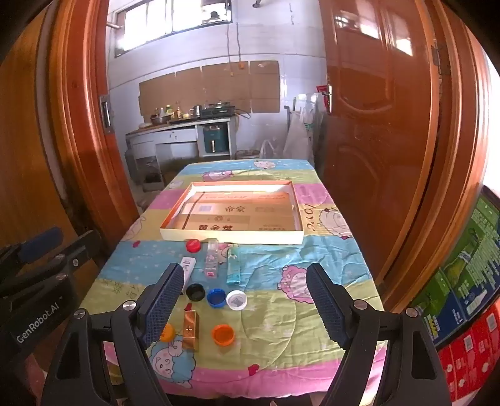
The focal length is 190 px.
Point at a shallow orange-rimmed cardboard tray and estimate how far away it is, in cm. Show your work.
Position in the image: (245, 212)
Edge pixels: (170, 212), (299, 212)
Apparent size = 299 - 170 = 129 px
Real size ≈ 31.0 cm
Depth = focal length · real size / apparent size = 190 · 31.0 / 129 = 45.7 cm
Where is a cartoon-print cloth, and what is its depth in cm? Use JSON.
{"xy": [282, 353], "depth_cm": 19.8}
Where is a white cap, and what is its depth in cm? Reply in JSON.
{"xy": [237, 298], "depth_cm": 27.1}
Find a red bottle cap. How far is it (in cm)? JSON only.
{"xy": [193, 245], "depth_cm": 36.8}
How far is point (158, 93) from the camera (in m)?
1.908
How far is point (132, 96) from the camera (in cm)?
191.4
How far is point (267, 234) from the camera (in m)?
0.359
